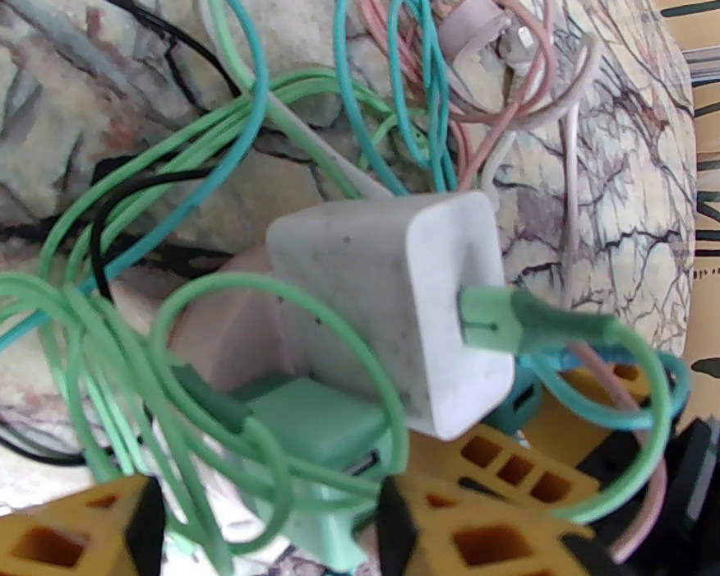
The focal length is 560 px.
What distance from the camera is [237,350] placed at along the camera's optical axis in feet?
0.471

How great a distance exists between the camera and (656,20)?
20.59 inches

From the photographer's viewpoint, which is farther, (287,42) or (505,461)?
(287,42)

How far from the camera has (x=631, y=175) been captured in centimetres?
42.0

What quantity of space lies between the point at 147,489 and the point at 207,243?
0.332 feet

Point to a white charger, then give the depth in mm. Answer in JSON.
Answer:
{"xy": [399, 309], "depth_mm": 115}

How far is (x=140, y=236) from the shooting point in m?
0.155

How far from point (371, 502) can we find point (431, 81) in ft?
0.540

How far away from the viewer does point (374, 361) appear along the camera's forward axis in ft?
0.397

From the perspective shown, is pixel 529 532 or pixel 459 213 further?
pixel 459 213

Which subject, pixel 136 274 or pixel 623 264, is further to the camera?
pixel 623 264

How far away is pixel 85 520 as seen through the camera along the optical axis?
0.225 ft

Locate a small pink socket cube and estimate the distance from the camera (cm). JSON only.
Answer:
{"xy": [227, 337], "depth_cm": 14.2}

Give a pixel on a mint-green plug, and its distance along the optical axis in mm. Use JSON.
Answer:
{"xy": [321, 451], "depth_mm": 115}

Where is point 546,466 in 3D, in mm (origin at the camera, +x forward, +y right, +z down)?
(130, 49, 46)

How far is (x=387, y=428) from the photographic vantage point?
0.397 ft

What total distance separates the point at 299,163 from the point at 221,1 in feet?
0.210

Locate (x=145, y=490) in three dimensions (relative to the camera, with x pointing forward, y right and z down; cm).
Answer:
(8.2, -3.4, 3.5)

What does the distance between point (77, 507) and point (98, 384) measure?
6.8 cm

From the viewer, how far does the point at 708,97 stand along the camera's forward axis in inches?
25.96
